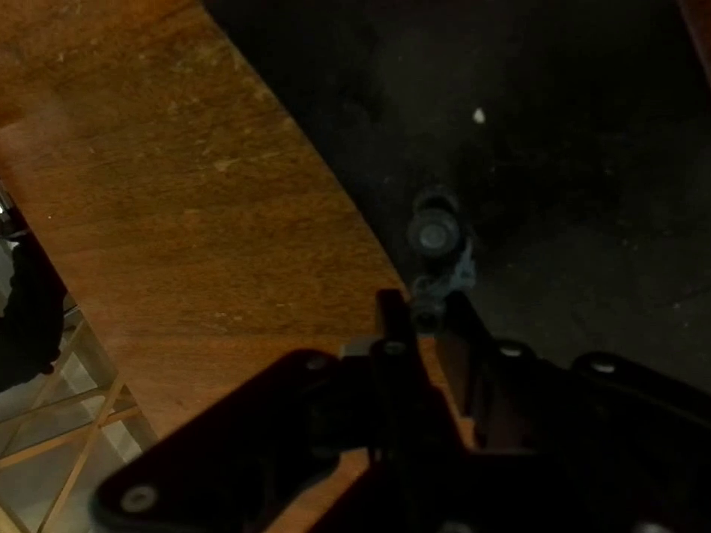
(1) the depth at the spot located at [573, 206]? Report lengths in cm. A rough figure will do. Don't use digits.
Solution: sixteen centimetres
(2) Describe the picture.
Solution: A dark gripper reaches toward a small dark, greyish object near the curved border between a brown wood surface and a black area, with a floor marked by light brown lines at lower left.
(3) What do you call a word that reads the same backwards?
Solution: A palindrome
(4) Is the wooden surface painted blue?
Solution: No, it's brown.
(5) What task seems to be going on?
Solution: Gripping a small dark object
